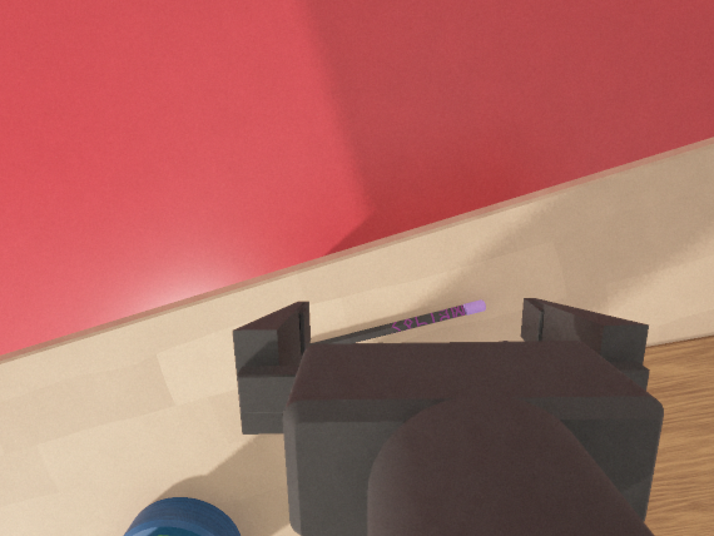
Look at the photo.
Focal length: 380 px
Next: the pencil near <407, 323> or the spot at <266, 87>, which is closer to the camera? the pencil near <407, 323>
So how far away from us is the spot at <247, 187> in this picture (cm)? 89.5 centimeters
Give me the depth of the spot at <578, 299>. (Unit: cm) 25.5 centimeters
